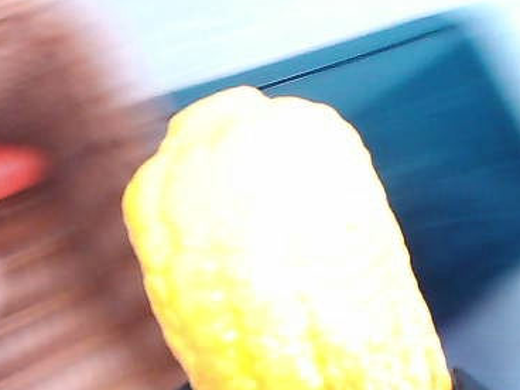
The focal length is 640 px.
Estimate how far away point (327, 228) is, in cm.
10.1
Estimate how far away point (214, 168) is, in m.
0.098
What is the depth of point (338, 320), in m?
0.100
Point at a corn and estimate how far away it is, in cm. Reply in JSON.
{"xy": [290, 310], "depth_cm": 9.8}
